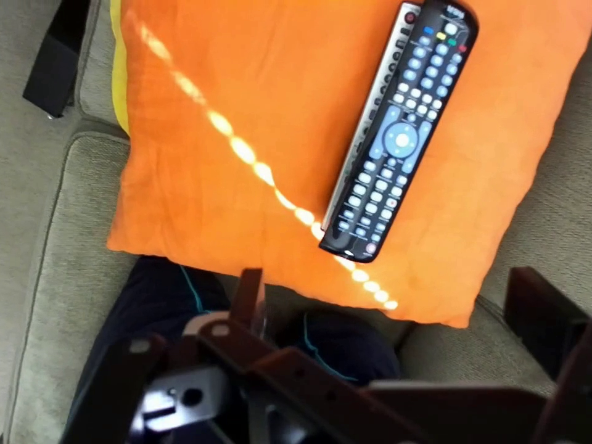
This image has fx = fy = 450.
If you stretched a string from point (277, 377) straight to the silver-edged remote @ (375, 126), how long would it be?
27.2 centimeters

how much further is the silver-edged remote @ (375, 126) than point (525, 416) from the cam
24.8 centimeters

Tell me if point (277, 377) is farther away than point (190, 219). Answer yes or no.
No

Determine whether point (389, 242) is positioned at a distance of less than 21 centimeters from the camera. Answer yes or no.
No

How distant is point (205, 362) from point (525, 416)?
7.1 centimeters

